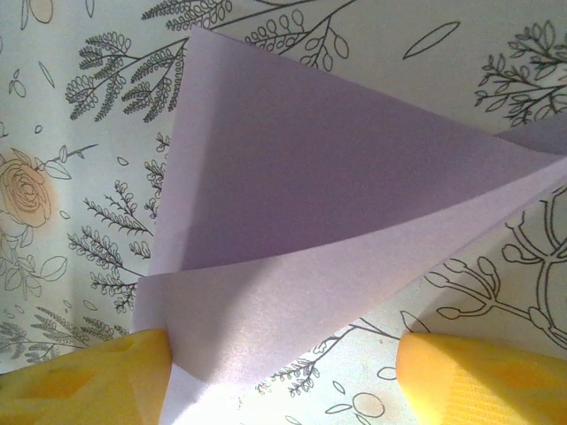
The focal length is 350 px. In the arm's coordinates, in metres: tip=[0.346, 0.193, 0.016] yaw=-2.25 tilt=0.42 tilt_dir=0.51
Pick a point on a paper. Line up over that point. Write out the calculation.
Paper: pixel (359, 168)
Where the gripper would land: (293, 339)
Gap right in the image ≈ 0.016 m
Gap up in the image ≈ 0.048 m
Image right, in the arm's axes = (cos(yaw), sin(yaw)) = (cos(-2.25), sin(-2.25)) = (-0.628, -0.778)
Image up, in the arm's axes = (-sin(yaw), cos(yaw)) = (0.778, -0.628)
Move = gap right · image right + gap up · image up = 0.016 · (-0.628, -0.778) + 0.048 · (0.778, -0.628) = (0.027, -0.043) m
Goal = tip + move = (0.346, 0.193) + (0.027, -0.043) = (0.373, 0.150) m
Distance to move = √(0.027² + (-0.043)²) = 0.051 m
Lined up before moving (within 0.02 m)? 0.051 ≥ 0.02, so no
